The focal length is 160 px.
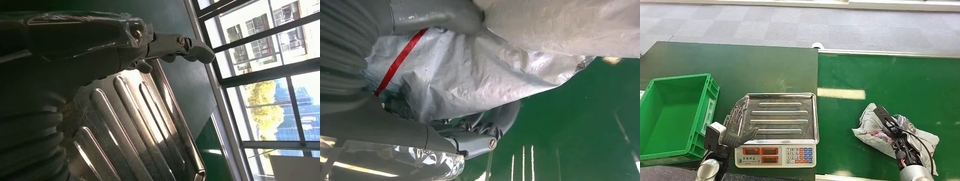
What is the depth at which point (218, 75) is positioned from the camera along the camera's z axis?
2.07 meters
